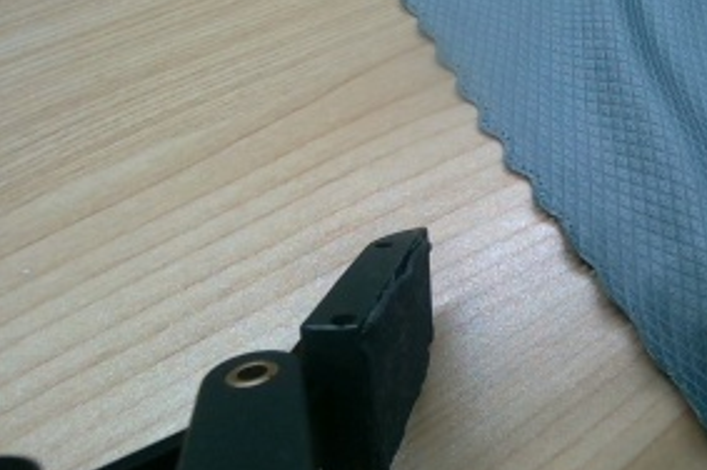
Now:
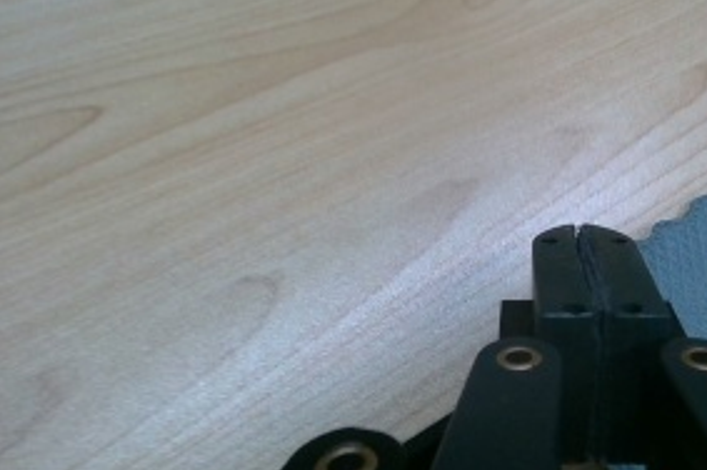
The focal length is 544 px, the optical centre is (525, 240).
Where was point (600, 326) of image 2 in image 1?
moved
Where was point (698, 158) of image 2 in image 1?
out of view
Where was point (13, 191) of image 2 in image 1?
out of view
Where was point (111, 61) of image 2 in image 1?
out of view
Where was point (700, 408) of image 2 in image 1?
on the gripper
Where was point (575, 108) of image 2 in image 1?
out of view
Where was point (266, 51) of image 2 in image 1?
out of view
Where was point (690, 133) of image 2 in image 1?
out of view
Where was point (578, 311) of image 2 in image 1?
on the gripper
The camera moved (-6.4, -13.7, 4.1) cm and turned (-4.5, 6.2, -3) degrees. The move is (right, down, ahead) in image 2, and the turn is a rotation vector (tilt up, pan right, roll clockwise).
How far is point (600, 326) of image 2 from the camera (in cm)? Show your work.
In image 1: it moved, so can't triangulate
Depth ≈ 8.1 cm
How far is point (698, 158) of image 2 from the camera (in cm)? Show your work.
In image 1: out of view, so can't triangulate
Depth ≈ 14.9 cm
